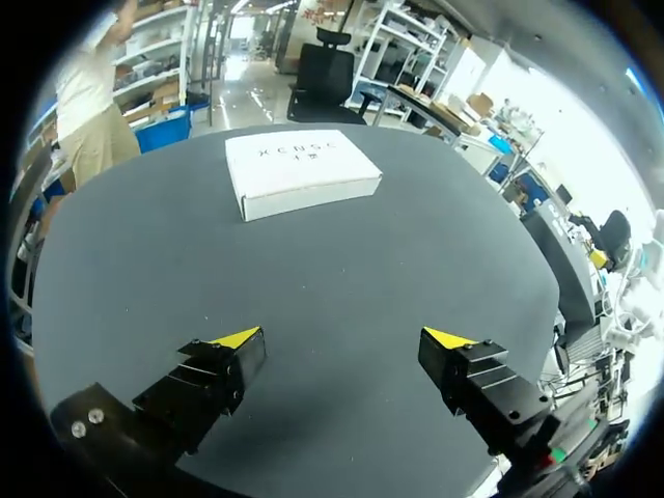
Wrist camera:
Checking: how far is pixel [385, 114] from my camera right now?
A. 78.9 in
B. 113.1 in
B
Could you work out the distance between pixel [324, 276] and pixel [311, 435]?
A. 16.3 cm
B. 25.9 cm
A
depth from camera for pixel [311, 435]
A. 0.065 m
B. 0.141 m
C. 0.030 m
B
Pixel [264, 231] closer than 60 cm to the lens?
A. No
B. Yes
B
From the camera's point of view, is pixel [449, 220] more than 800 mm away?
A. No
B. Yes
A
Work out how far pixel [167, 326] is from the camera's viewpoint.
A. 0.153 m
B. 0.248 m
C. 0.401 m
A
